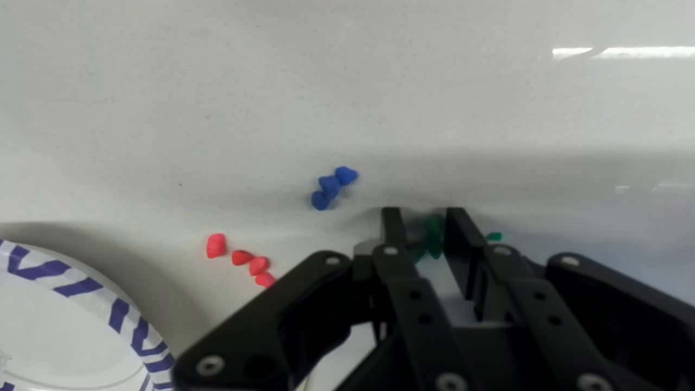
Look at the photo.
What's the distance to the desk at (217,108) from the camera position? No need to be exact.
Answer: Seen from the camera, the desk at (217,108) lies at a depth of 0.15 m.
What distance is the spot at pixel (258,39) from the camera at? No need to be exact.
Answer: From the viewpoint of this photo, the spot at pixel (258,39) is 0.14 m away.
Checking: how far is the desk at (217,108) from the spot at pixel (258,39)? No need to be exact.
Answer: Going straight from the desk at (217,108) to the spot at pixel (258,39) covers 0.03 m.
